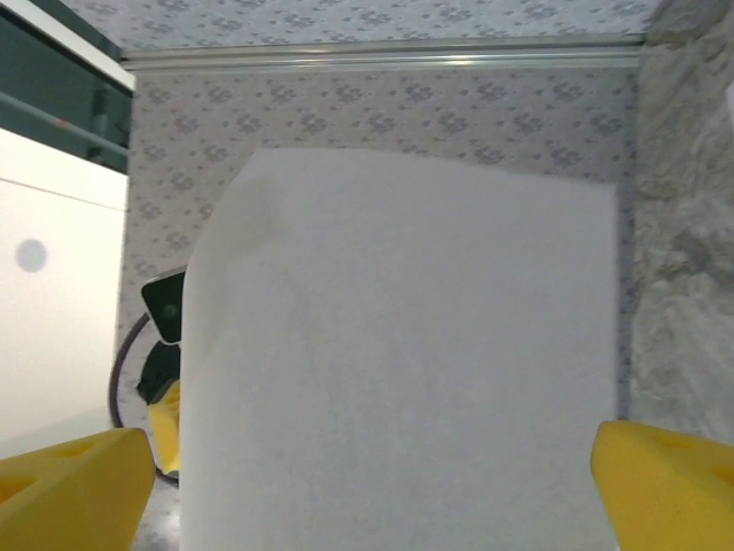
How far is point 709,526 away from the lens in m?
0.064

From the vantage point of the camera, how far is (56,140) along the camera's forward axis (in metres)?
2.154

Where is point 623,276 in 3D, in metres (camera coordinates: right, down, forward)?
(0.423, 0.000, 0.739)

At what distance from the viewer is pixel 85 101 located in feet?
7.639

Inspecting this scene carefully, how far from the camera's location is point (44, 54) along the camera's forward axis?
2126 millimetres

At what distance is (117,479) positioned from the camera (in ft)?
0.271

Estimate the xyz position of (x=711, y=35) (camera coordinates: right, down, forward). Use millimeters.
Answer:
(399, -280, 517)

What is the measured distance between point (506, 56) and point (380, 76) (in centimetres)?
22.6

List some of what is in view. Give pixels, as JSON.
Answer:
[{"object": "sheet", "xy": [401, 344]}]

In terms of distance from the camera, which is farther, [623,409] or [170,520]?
[170,520]

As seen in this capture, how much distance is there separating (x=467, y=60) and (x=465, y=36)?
3.9 cm

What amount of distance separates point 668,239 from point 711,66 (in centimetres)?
21.0

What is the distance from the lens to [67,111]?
2.221 metres

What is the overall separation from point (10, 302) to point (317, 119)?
1.721 metres

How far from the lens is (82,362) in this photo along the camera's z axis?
2.133 meters

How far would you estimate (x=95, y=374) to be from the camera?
2.209 meters

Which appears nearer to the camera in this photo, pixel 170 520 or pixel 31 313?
pixel 170 520

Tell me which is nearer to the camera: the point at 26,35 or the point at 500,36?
the point at 500,36
